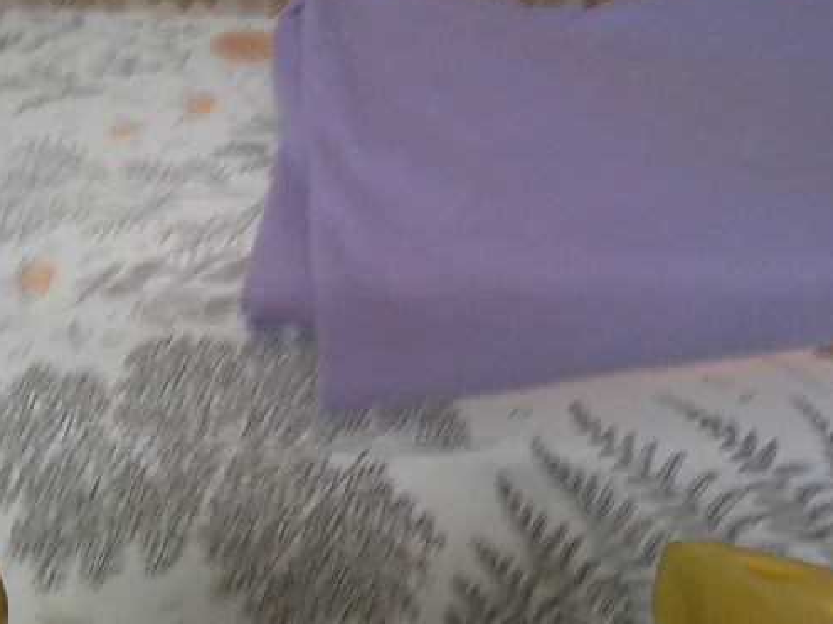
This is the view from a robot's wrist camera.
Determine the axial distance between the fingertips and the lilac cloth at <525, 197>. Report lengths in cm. 14.2 cm
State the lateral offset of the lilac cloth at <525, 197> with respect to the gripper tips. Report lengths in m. right by 0.066 m
